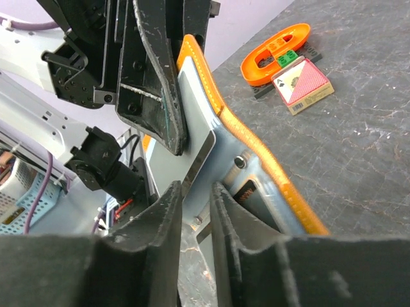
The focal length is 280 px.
Prompt: What advance is still needed to bring the fingertips level with the card box at 300,86? No need to be exact.
Response: 26 centimeters

Prompt: How far to the left or right of where the gripper is pointing is the card box at 300,86? No need to be exact.
Response: right 15 centimeters

Prompt: What's the camera's distance to the grey card at 188,121? No need to be exact.
Response: 15 centimeters

